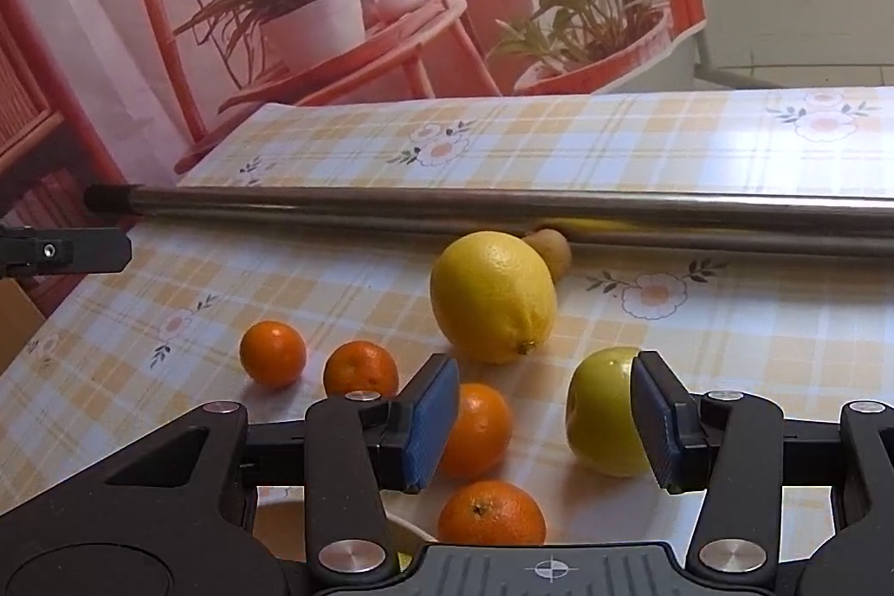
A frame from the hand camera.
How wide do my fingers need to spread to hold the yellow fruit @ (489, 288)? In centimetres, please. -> Looks like 5.4 centimetres.
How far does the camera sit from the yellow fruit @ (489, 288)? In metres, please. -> The camera is 0.268 metres from the yellow fruit @ (489, 288).
